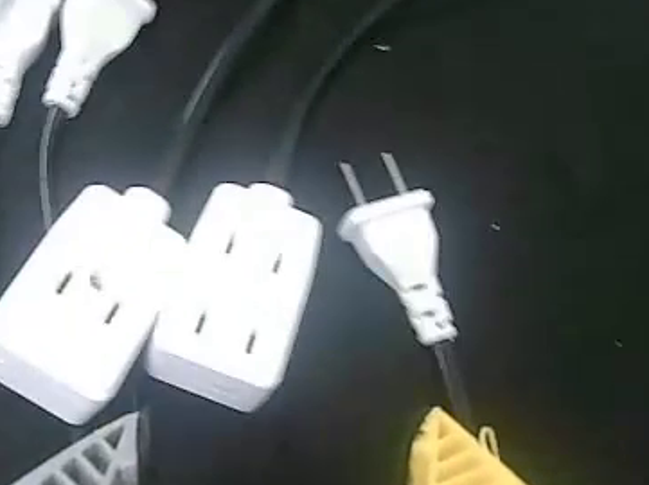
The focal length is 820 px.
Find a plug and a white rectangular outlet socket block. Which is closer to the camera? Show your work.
Plug: pixel (106, 9), depth ~ 22.2 cm
White rectangular outlet socket block: pixel (231, 317), depth ~ 18.2 cm
Compare the depths: 18.2 < 22.2
Answer: white rectangular outlet socket block
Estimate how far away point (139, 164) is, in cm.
22.0
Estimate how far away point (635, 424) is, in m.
0.214
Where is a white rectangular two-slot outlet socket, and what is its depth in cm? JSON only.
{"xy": [67, 329], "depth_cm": 17.0}
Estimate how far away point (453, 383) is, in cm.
20.8
